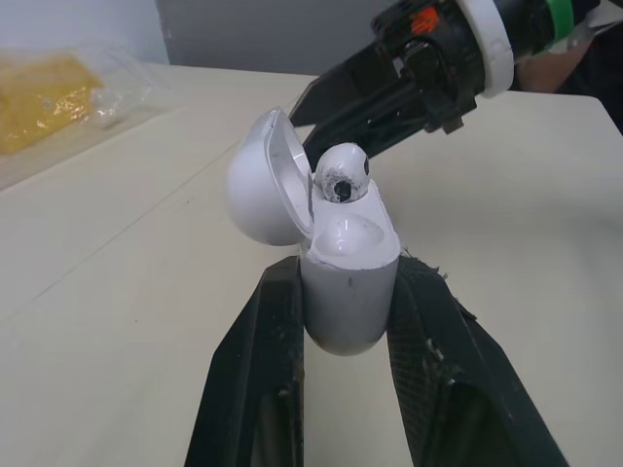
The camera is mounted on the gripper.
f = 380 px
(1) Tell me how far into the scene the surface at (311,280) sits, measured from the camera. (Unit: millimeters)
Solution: Roughly 78 mm
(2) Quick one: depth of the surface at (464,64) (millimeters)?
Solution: Roughly 164 mm
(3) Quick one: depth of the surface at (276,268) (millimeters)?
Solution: Roughly 82 mm
